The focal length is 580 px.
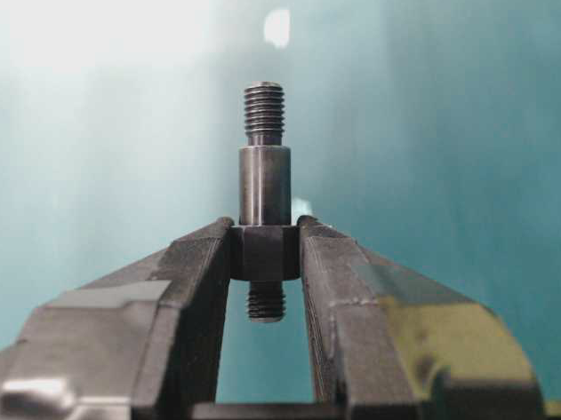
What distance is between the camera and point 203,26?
0.902ft

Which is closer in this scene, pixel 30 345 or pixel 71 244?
pixel 30 345

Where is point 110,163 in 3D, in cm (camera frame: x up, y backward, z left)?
(2.0, -25.0, 7.4)

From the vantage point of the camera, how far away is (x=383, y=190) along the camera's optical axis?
0.772ft

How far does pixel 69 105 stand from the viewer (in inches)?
10.38

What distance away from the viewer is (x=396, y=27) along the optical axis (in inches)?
10.47

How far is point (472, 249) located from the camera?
223 millimetres

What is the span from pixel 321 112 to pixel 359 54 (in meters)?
0.035

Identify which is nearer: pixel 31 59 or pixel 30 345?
pixel 30 345

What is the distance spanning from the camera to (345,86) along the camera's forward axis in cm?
25.6

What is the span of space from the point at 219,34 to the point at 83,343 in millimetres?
229

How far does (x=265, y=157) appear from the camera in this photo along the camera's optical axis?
0.154 m

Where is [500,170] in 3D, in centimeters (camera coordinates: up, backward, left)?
(1.6, -23.5, -8.9)

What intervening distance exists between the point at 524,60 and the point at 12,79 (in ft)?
0.768

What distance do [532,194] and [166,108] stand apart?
15.8 cm

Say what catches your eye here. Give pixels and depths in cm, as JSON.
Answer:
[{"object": "short dark grey stepped shaft", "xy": [265, 186], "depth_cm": 15.4}]

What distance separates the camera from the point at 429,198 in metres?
0.232

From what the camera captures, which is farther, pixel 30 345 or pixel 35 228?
pixel 35 228
